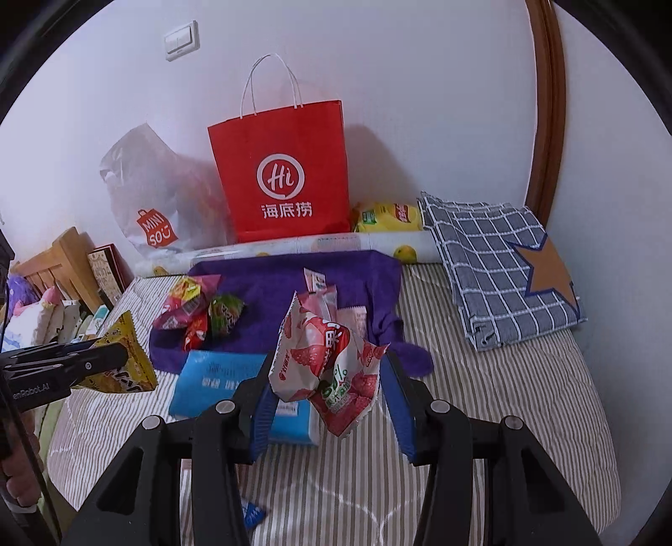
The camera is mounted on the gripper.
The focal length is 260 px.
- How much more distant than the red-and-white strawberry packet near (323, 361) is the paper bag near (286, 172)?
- 286 mm.
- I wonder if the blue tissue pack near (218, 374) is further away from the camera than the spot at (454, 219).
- Nope.
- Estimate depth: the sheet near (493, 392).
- 256 mm.
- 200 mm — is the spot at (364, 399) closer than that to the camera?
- Yep.
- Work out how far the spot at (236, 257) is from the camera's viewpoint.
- 443 mm.
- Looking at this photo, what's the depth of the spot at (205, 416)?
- 69 mm.
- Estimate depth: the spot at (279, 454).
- 231 mm.
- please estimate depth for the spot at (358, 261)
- 425 mm.
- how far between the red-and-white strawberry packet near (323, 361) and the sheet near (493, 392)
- 266 mm.
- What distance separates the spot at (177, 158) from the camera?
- 393 mm.
